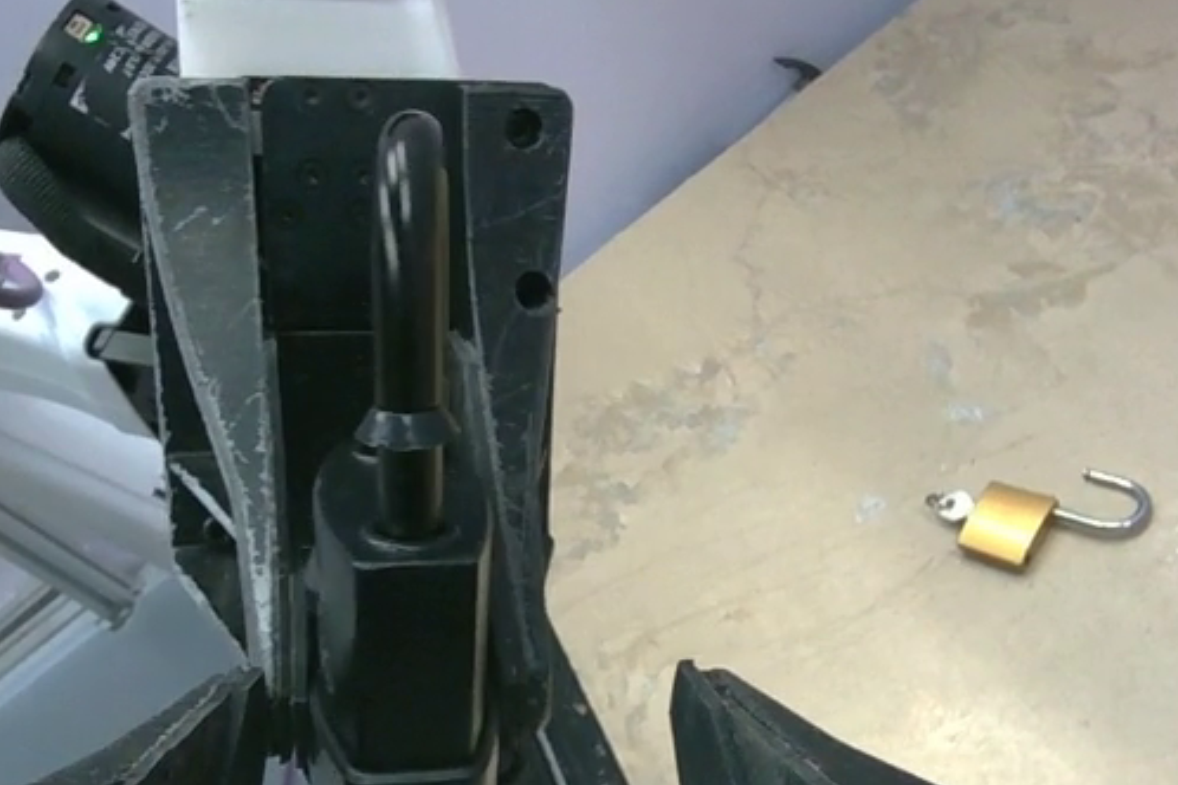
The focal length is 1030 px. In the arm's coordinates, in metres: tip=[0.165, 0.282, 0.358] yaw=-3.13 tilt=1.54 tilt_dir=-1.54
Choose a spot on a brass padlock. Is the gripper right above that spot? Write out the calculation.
Brass padlock: at (1008, 514)
Going straight down, the gripper lands at: (473, 644)
Offset right in the image ≈ 0.070 m
Offset up in the image ≈ 0.215 m
Image right, in the arm's axes = (cos(yaw), sin(yaw)) = (cos(-3.13), sin(-3.13)) = (-1.000, -0.012)
Image up, in the arm's axes = (-sin(yaw), cos(yaw)) = (0.012, -1.000)
Move = offset right * image right + offset up * image up = 0.070 * (-1.000, -0.012) + 0.215 * (0.012, -1.000) = (-0.067, -0.216) m
Goal = tip + move = (0.165, 0.282) + (-0.067, -0.216) = (0.098, 0.066) m
Length of the move = sqrt((-0.067)^2 + (-0.216)^2) = 0.226 m
Lined up (within 0.02 m)? 0.226 >= 0.02, so no
